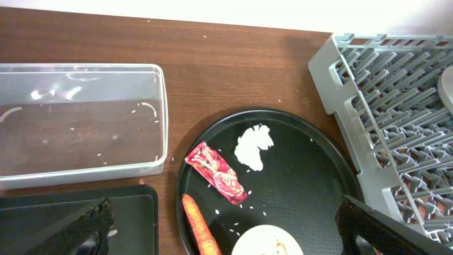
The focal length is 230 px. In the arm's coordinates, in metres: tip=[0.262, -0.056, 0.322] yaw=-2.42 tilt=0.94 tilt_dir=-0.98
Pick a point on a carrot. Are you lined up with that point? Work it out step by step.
Carrot: pixel (199, 227)
Going straight down, the gripper lands at: (190, 236)
Offset right in the picture: about 0.011 m
Offset up in the picture: about 0.013 m
Picture right, in the arm's axes = (cos(yaw), sin(yaw)) = (cos(-2.42), sin(-2.42)) = (-0.751, -0.661)
Picture up, in the arm's axes = (-sin(yaw), cos(yaw)) = (0.661, -0.751)
Move = offset right * picture right + offset up * picture up = 0.011 * (-0.751, -0.661) + 0.013 * (0.661, -0.751) = (0.000, -0.017) m
New position = tip + move = (0.262, -0.056) + (0.000, -0.017) = (0.262, -0.073) m
Distance to move = sqrt(0.000^2 + (-0.017)^2) = 0.017 m
Lined up (within 0.02 m)? 0.017 < 0.02, so yes
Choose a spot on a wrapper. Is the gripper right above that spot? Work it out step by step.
Wrapper: pixel (218, 172)
Going straight down, the gripper lands at: (190, 236)
Offset right in the picture: about 0.041 m
Offset up in the picture: about 0.107 m
Picture right, in the arm's axes = (cos(yaw), sin(yaw)) = (cos(-2.42), sin(-2.42)) = (-0.751, -0.661)
Picture up, in the arm's axes = (-sin(yaw), cos(yaw)) = (0.661, -0.751)
Move = offset right * picture right + offset up * picture up = 0.041 * (-0.751, -0.661) + 0.107 * (0.661, -0.751) = (0.040, -0.107) m
New position = tip + move = (0.262, -0.056) + (0.040, -0.107) = (0.302, -0.163) m
Distance to move = sqrt(0.040^2 + (-0.107)^2) = 0.114 m
Lined up (within 0.02 m)? 0.114 >= 0.02, so no
